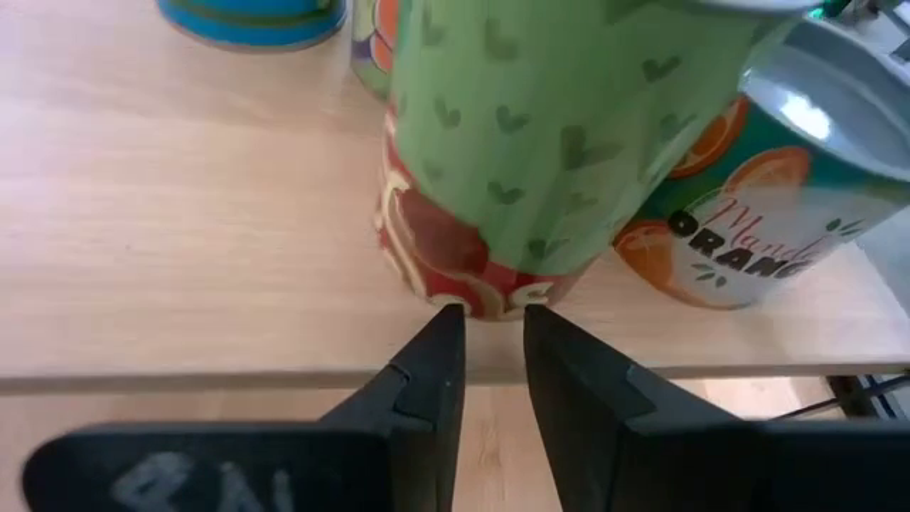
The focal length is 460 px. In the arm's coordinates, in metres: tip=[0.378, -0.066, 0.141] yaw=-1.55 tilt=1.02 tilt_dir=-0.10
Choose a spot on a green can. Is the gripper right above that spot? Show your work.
Green can: pixel (553, 128)
Spot straight below the gripper: (496, 334)
Gap right in the picture ~ -0.007 m (measured in the arm's xy plane; from this camera angle, the point appears right of the landing spot)
Gap up in the picture ~ 0.004 m
Picture right, in the arm's axes = (cos(yaw), sin(yaw)) = (cos(-1.55), sin(-1.55)) = (0.021, -1.000)
Picture up, in the arm's axes = (-sin(yaw), cos(yaw)) = (1.000, 0.021)
Move = gap right * picture right + gap up * picture up = -0.007 * (0.021, -1.000) + 0.004 * (1.000, 0.021) = (0.004, 0.007) m
Goal = tip + move = (0.378, -0.066) + (0.004, 0.007) = (0.382, -0.059) m
Length of the move = sqrt(0.004**2 + 0.007**2) = 0.008 m
Lined up (within 0.02 m)? 0.008 < 0.02, so yes
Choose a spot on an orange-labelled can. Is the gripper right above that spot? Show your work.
Orange-labelled can: pixel (740, 214)
Spot straight below the gripper: (496, 334)
Gap right in the picture ~ 0.050 m
Gap up in the picture ~ 0.021 m
Picture right, in the arm's axes = (cos(yaw), sin(yaw)) = (cos(-1.55), sin(-1.55)) = (0.021, -1.000)
Picture up, in the arm's axes = (-sin(yaw), cos(yaw)) = (1.000, 0.021)
Move = gap right * picture right + gap up * picture up = 0.050 * (0.021, -1.000) + 0.021 * (1.000, 0.021) = (0.022, -0.050) m
Goal = tip + move = (0.378, -0.066) + (0.022, -0.050) = (0.400, -0.116) m
Length of the move = sqrt(0.022**2 + (-0.050)**2) = 0.055 m
Lined up (within 0.02 m)? 0.055 >= 0.02, so no
